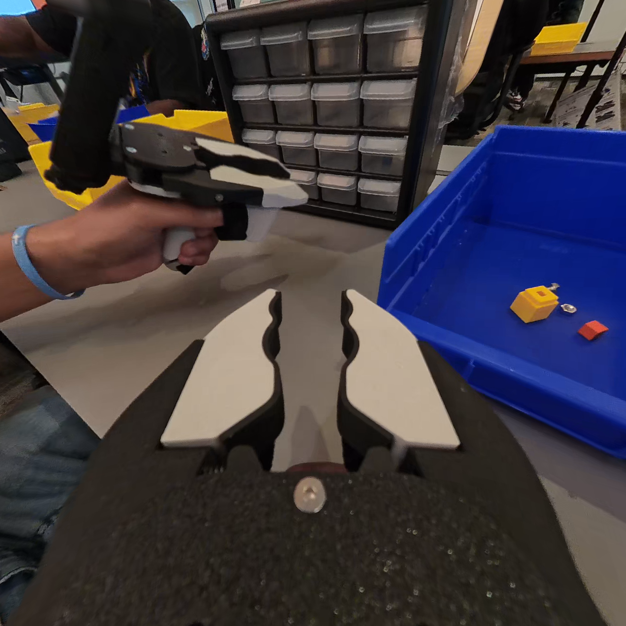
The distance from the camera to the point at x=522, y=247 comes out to 12 in.
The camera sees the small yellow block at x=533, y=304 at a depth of 8 in.
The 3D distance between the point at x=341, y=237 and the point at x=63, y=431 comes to 15 in.
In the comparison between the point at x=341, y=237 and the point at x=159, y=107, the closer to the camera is the point at x=341, y=237.
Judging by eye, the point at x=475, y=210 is 13 in from the camera.
